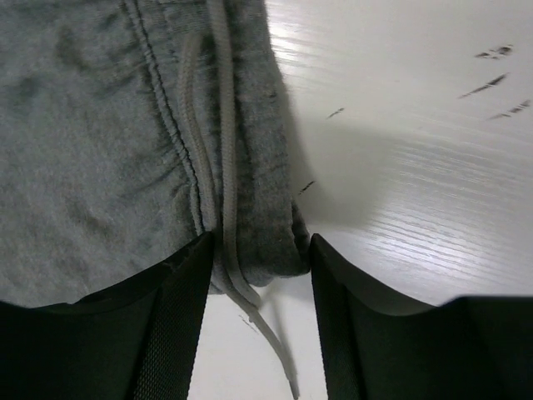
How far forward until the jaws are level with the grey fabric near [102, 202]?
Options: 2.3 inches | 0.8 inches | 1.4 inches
0.8 inches
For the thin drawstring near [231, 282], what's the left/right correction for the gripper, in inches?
left: 0.5 inches
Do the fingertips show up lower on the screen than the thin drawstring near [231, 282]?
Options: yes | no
no
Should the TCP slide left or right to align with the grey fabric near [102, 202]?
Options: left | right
left
